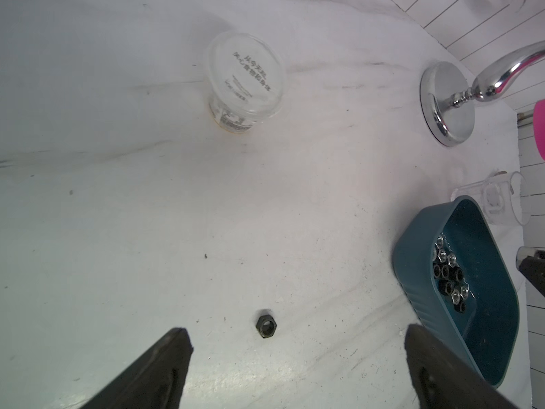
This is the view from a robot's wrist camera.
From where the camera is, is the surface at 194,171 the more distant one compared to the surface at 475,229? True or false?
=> false
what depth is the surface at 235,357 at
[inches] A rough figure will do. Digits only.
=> 9
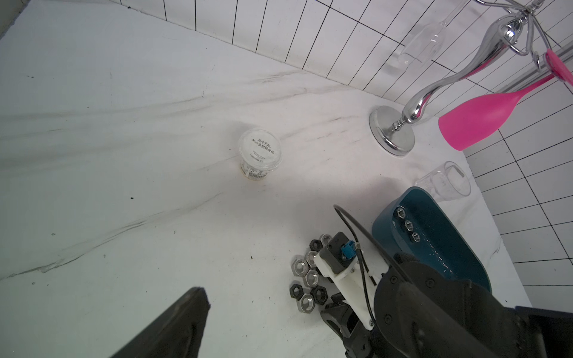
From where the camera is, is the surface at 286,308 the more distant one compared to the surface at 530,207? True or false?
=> false
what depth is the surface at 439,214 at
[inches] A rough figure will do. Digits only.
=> 17
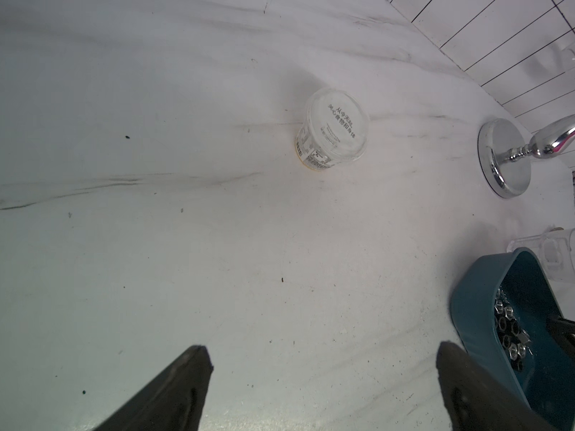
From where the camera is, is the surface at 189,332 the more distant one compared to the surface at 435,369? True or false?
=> false
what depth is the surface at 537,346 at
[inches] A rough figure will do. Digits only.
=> 13
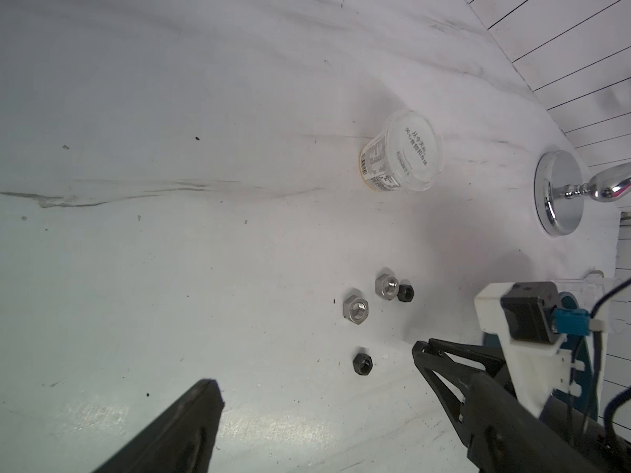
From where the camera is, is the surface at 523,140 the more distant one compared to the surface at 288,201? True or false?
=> true
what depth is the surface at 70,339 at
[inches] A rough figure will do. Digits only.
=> 7
